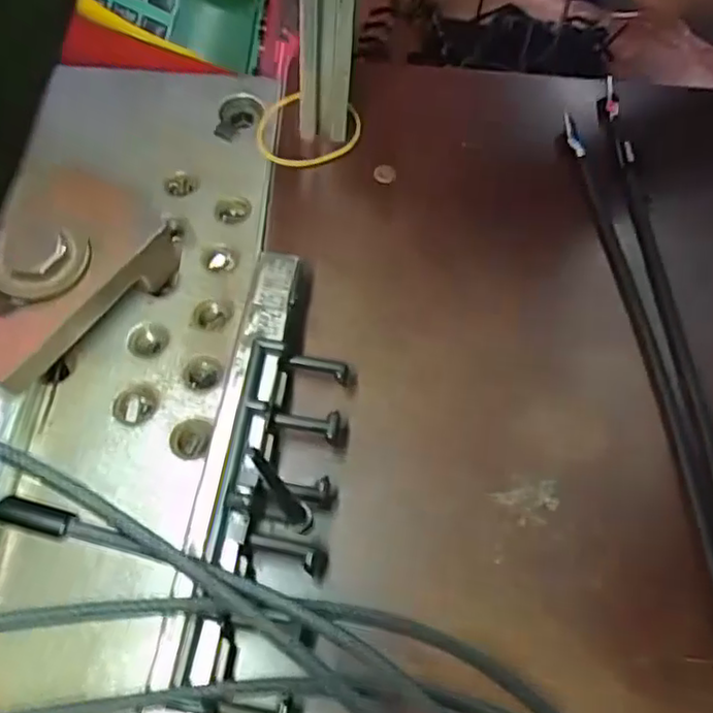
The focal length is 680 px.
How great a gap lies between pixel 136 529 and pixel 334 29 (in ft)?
0.608

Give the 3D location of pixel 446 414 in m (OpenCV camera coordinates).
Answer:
(0.031, 0.020, 0.240)

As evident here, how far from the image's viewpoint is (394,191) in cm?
28.4

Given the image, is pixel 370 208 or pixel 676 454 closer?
pixel 676 454

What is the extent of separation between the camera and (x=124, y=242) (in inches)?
9.01

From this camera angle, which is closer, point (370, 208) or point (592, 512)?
point (592, 512)

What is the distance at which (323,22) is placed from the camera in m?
0.242

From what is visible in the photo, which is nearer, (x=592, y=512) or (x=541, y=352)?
(x=592, y=512)

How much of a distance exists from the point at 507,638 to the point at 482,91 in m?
0.233

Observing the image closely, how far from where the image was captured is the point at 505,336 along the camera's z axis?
258mm

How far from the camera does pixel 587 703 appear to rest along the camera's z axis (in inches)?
7.93

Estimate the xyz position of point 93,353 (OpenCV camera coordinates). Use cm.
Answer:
(-9.3, -0.1, 24.1)

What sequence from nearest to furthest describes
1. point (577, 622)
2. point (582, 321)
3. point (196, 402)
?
point (577, 622)
point (196, 402)
point (582, 321)

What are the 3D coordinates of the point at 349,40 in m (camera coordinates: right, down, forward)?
(-0.003, -0.119, 0.251)

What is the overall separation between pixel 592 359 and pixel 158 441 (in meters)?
0.157

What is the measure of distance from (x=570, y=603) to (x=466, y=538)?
0.035 meters

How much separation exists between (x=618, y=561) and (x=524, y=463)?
0.132 feet

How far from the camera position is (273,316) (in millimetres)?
230

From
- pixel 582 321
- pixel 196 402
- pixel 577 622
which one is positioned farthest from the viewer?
pixel 582 321

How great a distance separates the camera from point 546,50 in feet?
2.048

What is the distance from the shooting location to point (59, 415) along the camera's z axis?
0.758 ft

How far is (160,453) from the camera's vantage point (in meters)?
0.226
